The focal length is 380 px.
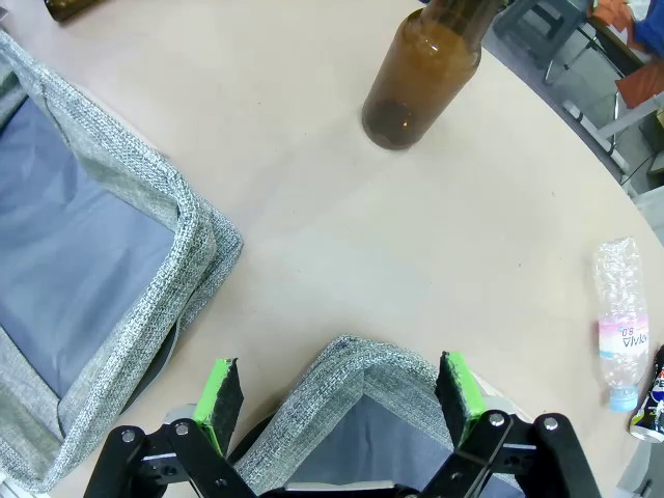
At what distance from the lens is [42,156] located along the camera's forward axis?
0.243 metres

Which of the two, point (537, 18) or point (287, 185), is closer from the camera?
point (287, 185)

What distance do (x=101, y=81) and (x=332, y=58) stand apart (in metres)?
0.212

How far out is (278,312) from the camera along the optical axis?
0.263 meters

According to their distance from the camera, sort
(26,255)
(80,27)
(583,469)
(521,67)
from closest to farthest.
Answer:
(583,469) < (26,255) < (80,27) < (521,67)

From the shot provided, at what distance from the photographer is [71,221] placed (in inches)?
9.54

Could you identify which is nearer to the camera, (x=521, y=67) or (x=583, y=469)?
(x=583, y=469)

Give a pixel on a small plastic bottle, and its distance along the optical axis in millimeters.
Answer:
[621, 326], 266 millimeters

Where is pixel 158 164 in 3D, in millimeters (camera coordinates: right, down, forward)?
(-78, -41, 152)

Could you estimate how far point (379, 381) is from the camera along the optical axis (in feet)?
0.818

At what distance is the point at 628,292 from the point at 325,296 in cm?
27.9

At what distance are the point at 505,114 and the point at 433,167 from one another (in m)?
0.109

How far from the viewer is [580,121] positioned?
135.9cm

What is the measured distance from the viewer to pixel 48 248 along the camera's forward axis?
236mm

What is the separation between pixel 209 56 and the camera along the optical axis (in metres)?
0.284

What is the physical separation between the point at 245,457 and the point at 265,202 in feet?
0.579

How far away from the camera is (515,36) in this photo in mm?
1404

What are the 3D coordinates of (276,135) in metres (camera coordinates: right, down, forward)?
(-0.044, -0.094, 0.282)
